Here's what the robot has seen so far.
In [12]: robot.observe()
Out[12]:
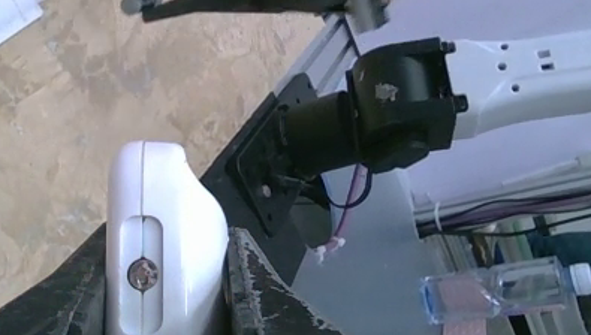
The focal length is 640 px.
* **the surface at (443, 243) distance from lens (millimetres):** 935
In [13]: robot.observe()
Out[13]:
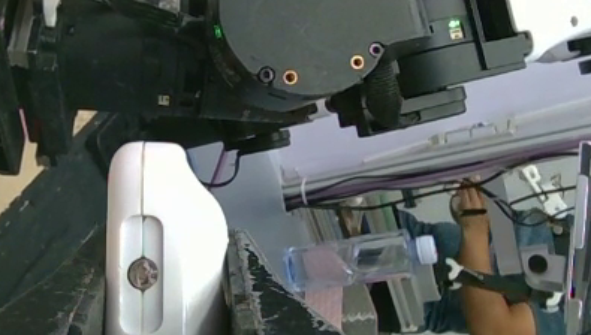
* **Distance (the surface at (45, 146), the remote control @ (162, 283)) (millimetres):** 185
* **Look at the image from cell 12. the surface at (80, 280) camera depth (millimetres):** 100
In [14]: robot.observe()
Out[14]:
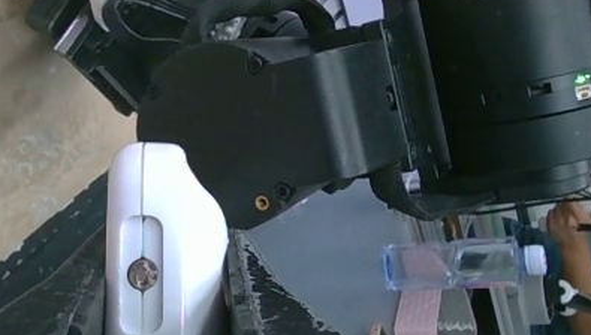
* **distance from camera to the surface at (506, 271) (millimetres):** 768
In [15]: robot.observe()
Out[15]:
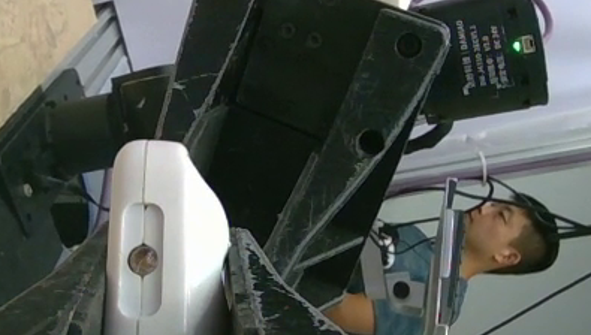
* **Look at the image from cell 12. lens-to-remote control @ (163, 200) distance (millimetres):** 108
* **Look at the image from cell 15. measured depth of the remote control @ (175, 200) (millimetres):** 125
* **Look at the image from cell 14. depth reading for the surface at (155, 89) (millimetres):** 188
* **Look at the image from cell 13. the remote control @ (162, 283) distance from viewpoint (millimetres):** 112
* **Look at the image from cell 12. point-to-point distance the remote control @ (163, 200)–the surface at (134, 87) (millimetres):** 298
